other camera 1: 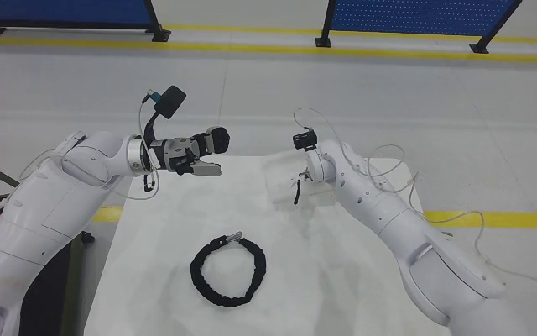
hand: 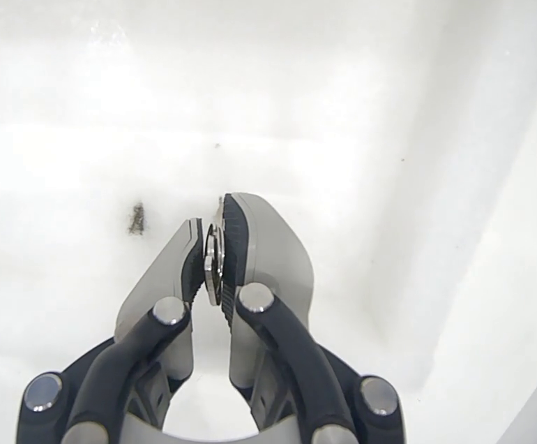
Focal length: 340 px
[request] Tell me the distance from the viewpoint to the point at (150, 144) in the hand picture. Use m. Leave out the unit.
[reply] 0.154
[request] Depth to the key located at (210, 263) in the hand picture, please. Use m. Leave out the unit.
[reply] 0.112
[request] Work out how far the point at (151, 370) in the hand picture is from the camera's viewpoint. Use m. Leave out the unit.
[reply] 0.071
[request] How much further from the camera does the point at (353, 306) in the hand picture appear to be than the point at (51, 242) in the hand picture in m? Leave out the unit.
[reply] 0.085
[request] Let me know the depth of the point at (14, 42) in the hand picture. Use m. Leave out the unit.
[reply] 0.125
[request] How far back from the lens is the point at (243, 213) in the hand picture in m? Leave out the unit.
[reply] 0.110
